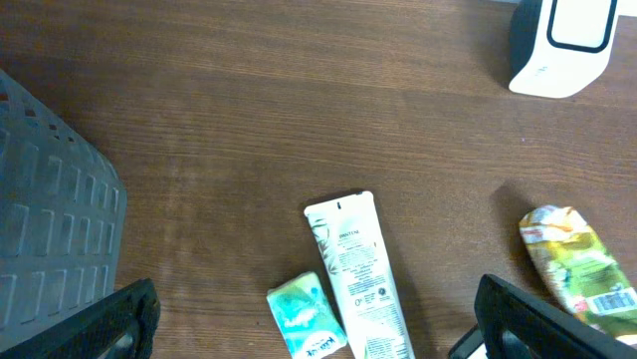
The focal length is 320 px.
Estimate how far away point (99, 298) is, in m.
0.28
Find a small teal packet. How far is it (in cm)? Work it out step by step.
Location: (311, 329)
Edge pixels: (281, 331), (329, 307)
Apparent size = √((329 − 281)² + (331 − 307)²) = 54 px
Physical size ≈ 5.0 cm
Depth = focal length × physical size ÷ apparent size = 320 × 5.0 ÷ 54 = 29.6 cm
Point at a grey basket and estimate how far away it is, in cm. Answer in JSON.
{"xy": [63, 192], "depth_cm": 21.4}
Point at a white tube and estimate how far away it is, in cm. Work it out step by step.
Location: (343, 217)
Edge pixels: (334, 289), (391, 274)
Apparent size = √((391 − 334)² + (289 − 274)²) = 59 px
Physical size ≈ 5.9 cm
Depth = focal length × physical size ÷ apparent size = 320 × 5.9 ÷ 59 = 32.0 cm
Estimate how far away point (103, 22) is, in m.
0.39
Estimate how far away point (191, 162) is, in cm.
35.7
